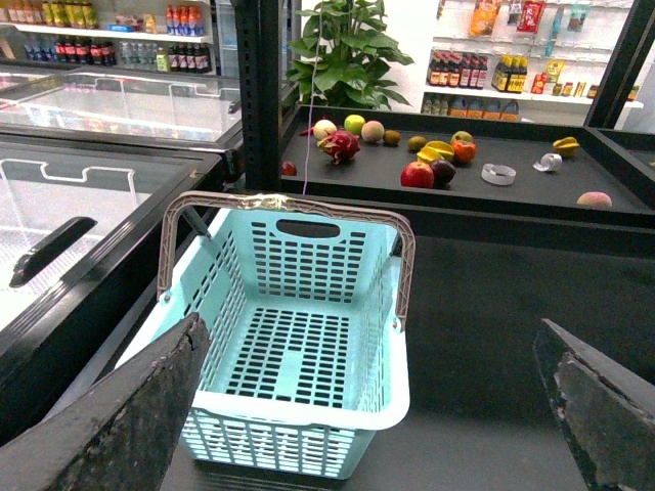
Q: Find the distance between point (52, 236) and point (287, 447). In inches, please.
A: 18.4 in
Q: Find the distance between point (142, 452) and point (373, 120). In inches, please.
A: 67.0 in
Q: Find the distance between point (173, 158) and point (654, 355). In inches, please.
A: 40.9 in
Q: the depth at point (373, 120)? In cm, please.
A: 166.4 cm
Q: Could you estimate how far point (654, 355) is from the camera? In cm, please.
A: 70.5 cm
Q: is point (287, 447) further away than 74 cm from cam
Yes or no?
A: no
